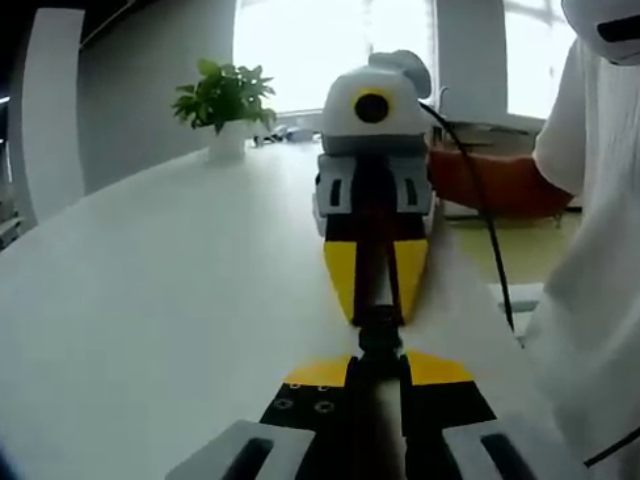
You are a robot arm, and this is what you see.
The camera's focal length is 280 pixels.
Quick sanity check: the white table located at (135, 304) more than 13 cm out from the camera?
yes
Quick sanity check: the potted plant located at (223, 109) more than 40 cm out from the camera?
yes
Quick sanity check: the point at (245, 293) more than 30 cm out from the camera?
no
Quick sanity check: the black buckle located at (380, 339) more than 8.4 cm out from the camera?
yes
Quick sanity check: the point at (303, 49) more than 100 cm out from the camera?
yes
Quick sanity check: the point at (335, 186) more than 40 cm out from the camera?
no
